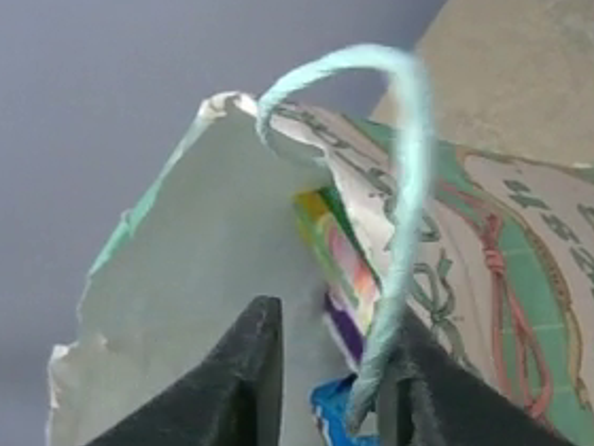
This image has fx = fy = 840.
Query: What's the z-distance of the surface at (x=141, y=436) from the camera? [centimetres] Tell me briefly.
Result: Looking through the camera, the surface at (x=141, y=436) is about 8.5 centimetres away.
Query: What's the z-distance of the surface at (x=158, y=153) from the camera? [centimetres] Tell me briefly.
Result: Looking through the camera, the surface at (x=158, y=153) is about 57.5 centimetres away.
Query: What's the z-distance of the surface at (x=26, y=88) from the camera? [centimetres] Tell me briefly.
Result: Looking through the camera, the surface at (x=26, y=88) is about 51.2 centimetres away.
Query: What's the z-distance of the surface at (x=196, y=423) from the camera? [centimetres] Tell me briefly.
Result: Looking through the camera, the surface at (x=196, y=423) is about 8.8 centimetres away.
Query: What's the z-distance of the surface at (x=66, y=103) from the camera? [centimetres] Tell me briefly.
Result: Looking through the camera, the surface at (x=66, y=103) is about 52.8 centimetres away.
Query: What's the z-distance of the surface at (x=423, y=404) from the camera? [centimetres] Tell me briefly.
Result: Looking through the camera, the surface at (x=423, y=404) is about 9.4 centimetres away.
